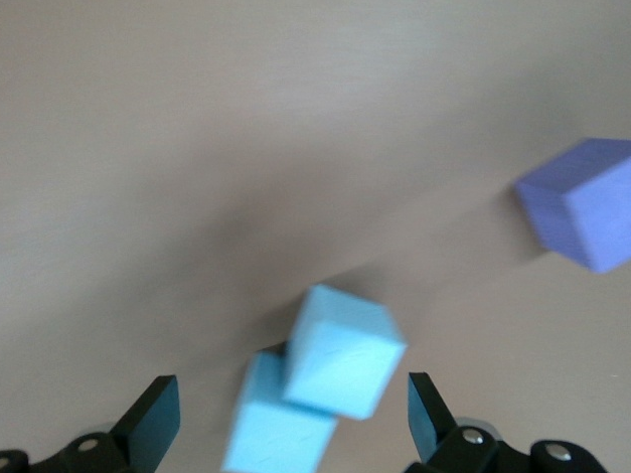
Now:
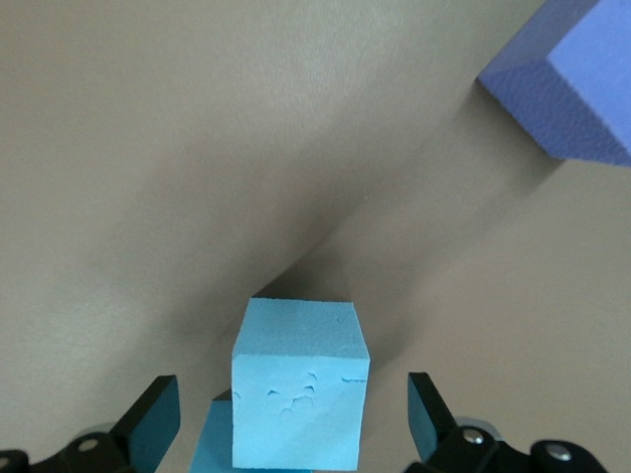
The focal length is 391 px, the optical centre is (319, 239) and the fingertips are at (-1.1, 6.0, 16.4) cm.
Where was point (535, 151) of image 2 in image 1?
[533, 239]
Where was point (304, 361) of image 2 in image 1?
[356, 337]
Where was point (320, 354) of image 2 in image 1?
[367, 335]
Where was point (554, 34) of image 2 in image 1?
[570, 180]
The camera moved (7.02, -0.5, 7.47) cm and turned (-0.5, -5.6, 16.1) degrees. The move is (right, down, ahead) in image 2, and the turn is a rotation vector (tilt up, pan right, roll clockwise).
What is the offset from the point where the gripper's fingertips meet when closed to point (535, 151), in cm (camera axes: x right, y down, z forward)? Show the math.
In image 1: (533, 239)
Lens distortion: small
Without the rotation = (533, 239) rotated by (0.5, 5.6, -16.1) degrees = (576, 167)
Parallax in x = 576 - 535 = 41 px
Pixels from centre = 576 - 319 = 257 px
Depth = (focal length * move right - pixels from centre * move ahead) / parallax = (391 * 7.02 - 257 * 7.47) / 41 = (2744.82 - 1919.79) / 41 = 825.03 / 41 = 20.1 cm
Right of the camera: about 11.3 cm
Down from the camera: about -4.5 cm
Offset = (right, down, depth) - fingertips = (11.3, -4.5, 20.1) - (-1.1, 6.0, 16.4) = (12.4, -10.5, 3.7) cm
Between the fingers? no
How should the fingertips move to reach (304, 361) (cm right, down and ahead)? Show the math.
In image 1: (356, 337)
Lens distortion: small
Without the rotation = (356, 337) rotated by (0.5, 5.6, -16.1) degrees = (420, 315)
Parallax in x = 420 - 304 = 116 px
Pixels from centre = 420 - 319 = 101 px
Depth = (focal length * move right - pixels from centre * move ahead) / parallax = (391 * 7.02 - 101 * 7.47) / 116 = (2744.82 - 754.47) / 116 = 1990.35 / 116 = 17.2 cm
Right of the camera = (x - centre x) * depth / focal length = (304 - 319) * 17.2 / 391 = -0.7 cm
Down from the camera = (y - centre y) * depth / focal length = (361 - 239) * 17.2 / 391 = 5.4 cm
Offset = (right, down, depth) - fingertips = (-0.7, 5.4, 17.2) - (-1.1, 6.0, 16.4) = (0.4, -0.6, 0.8) cm
Between the fingers? maybe
